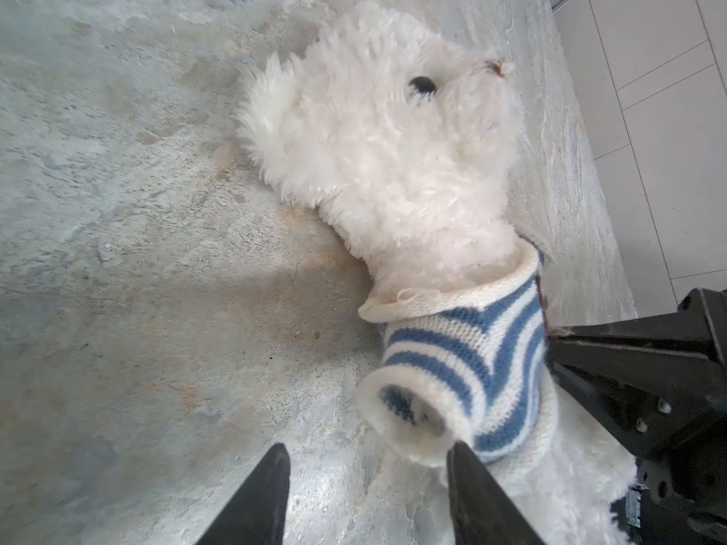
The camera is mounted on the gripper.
Tell me the along-axis distance from the gripper's tips to the striped sweater seen at (453,386). Round it.
=> 3 cm
Which way should I jog the tool to line it up with the striped sweater seen at (453,386), left or right?
=> right
